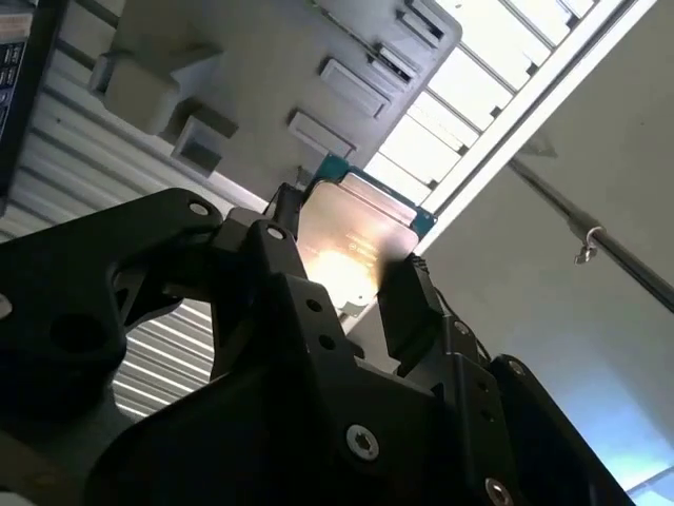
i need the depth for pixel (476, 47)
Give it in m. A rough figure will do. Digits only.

0.32

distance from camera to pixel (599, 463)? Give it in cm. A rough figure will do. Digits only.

9

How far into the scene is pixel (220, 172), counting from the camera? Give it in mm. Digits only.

370

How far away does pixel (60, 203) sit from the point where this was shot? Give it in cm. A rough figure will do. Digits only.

39

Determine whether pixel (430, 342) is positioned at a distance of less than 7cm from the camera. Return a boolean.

false

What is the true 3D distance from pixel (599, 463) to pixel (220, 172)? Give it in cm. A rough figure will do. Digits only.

34

